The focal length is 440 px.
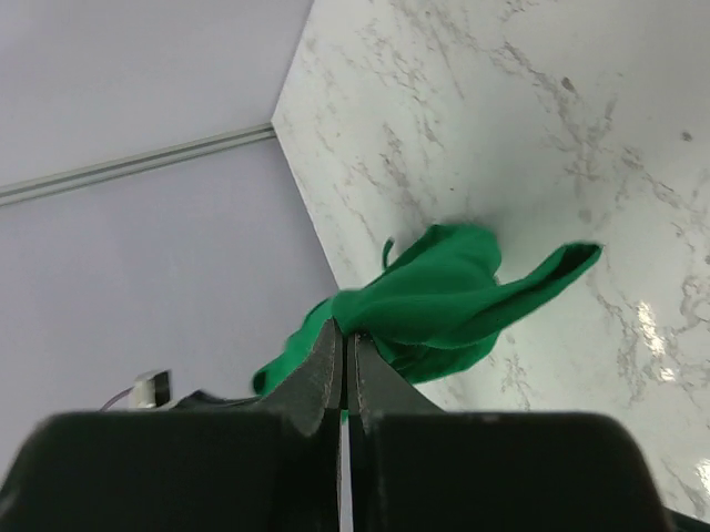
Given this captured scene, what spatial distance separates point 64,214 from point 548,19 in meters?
0.912

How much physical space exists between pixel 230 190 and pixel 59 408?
0.552 m

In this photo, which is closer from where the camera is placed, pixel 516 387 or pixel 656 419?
pixel 656 419

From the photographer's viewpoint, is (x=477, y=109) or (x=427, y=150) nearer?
(x=477, y=109)

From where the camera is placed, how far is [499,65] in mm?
387

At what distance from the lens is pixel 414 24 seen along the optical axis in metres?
0.464

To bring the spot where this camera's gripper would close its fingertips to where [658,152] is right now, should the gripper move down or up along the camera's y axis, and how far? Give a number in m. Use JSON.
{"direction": "up", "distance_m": 0.100}

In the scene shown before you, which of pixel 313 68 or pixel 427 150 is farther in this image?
pixel 313 68

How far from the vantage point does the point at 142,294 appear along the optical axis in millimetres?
895

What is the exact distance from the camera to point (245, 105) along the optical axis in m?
0.881

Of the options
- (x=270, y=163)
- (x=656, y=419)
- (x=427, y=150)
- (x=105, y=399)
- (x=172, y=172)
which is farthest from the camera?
(x=270, y=163)

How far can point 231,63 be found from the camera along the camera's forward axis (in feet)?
2.332

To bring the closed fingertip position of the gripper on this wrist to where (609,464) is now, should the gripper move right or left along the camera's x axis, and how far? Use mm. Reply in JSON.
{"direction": "right", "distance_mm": 21}

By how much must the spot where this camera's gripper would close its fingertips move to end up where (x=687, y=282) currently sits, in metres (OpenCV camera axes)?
(0.243, -0.010, 0.161)

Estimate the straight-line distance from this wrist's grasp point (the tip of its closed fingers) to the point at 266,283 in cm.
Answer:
85.6

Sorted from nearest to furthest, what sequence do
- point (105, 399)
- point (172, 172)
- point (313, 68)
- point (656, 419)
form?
point (656, 419) < point (313, 68) < point (105, 399) < point (172, 172)

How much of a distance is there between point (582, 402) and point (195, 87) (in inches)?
29.15

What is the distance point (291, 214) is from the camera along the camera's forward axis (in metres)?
1.024

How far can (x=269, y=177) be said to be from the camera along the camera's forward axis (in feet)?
3.338

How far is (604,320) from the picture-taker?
385 mm

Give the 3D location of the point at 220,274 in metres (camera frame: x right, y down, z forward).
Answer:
(-0.291, 0.016, 0.952)

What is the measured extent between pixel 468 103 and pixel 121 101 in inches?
22.15

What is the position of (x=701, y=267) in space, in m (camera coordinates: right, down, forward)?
(0.243, 0.000, 0.298)

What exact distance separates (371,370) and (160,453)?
6.7cm

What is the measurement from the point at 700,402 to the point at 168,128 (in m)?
0.894

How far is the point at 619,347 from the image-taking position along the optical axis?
38.0cm

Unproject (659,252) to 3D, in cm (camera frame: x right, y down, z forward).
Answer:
(22.9, -1.1, 32.0)
